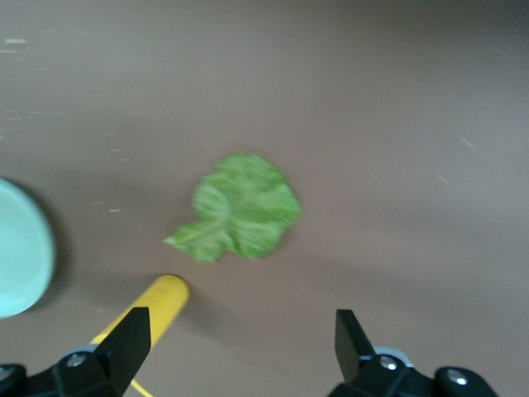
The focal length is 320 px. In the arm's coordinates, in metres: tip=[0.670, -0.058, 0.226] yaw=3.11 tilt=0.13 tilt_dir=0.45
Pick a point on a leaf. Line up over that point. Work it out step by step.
Leaf: at (238, 207)
Spot straight below the gripper: (277, 218)
Error right in the picture ≈ -0.046 m
Error up in the picture ≈ 0.012 m
Picture right, in the arm's axes = (cos(yaw), sin(yaw)) = (cos(3.11), sin(3.11)) = (-1.000, 0.032)
Picture up, in the arm's axes = (-sin(yaw), cos(yaw)) = (-0.032, -1.000)
Move = error right × picture right + error up × picture up = -0.046 × (-1.000, 0.032) + 0.012 × (-0.032, -1.000) = (0.046, -0.013) m
New position = tip + move = (0.670, -0.058) + (0.046, -0.013) = (0.716, -0.071) m
Distance to move = √(0.046² + (-0.013)²) = 0.048 m
Lined up before the move (within 0.02 m)? 0.048 ≥ 0.02, so no
